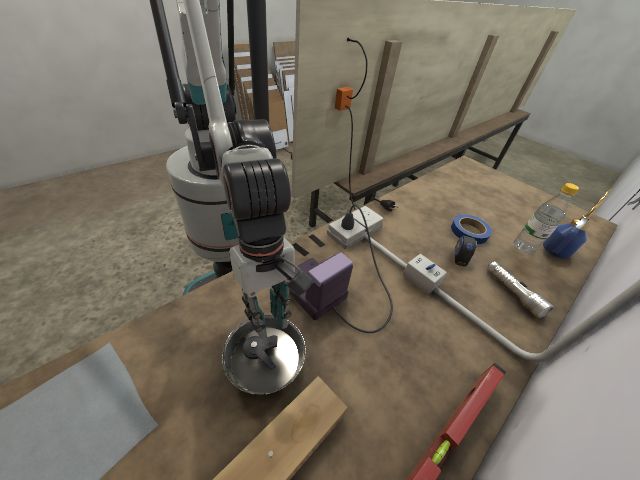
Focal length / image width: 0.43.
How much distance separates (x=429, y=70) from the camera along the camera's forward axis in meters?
1.507

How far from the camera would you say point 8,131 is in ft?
6.748

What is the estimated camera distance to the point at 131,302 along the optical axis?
160.6 cm

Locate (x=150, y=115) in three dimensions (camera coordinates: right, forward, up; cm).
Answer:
(-151.6, 258.1, 111.4)

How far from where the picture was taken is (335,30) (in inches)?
39.87

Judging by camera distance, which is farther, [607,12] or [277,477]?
[607,12]

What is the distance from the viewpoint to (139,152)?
8.832ft

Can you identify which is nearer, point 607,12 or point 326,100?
point 326,100

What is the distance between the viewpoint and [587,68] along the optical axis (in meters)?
3.284

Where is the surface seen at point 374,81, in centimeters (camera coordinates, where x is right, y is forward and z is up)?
(24.3, 128.5, 70.6)

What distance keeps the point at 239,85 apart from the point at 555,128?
3.912m

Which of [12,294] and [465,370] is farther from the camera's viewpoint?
[12,294]

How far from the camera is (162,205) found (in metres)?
2.241

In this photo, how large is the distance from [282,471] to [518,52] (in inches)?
110.74

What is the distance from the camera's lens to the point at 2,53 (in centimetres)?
184.4

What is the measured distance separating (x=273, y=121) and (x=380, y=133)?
5.774 ft

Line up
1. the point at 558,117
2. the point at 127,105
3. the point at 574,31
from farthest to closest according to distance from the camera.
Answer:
the point at 558,117, the point at 574,31, the point at 127,105

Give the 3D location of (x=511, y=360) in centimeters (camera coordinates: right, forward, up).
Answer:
(40.1, 60.4, -25.2)

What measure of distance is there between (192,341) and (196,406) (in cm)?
12.3

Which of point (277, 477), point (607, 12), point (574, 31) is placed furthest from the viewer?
point (574, 31)

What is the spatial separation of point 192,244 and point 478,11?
1819 mm

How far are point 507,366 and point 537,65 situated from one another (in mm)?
2876

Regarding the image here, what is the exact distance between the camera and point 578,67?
10.940ft
